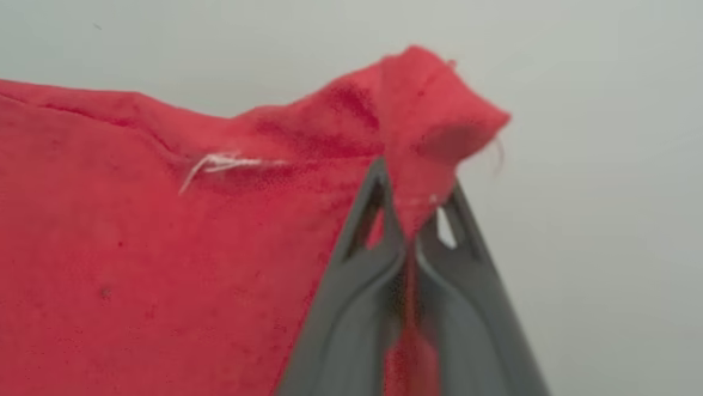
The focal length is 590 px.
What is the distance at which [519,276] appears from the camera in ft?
1.579

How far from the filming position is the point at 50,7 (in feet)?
2.023

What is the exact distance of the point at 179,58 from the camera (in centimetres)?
55.8

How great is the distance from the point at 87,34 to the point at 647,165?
54.1cm

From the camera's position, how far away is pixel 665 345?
0.446m

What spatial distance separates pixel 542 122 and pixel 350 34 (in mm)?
166

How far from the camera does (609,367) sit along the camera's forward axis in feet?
1.569

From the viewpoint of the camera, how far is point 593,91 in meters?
0.391

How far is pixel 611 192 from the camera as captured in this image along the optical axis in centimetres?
41.5

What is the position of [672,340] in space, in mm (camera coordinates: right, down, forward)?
(247, 110, 442)

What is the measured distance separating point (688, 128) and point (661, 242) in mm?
89

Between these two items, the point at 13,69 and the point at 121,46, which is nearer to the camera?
the point at 121,46

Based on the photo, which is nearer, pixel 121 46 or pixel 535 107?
pixel 535 107

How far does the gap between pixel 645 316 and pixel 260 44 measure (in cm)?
38.6

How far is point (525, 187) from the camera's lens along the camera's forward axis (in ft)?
1.462

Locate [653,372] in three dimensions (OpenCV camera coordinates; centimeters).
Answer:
(24.0, 13.9, 46.1)

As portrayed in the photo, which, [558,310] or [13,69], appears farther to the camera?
[13,69]

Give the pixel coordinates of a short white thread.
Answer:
(221,163)
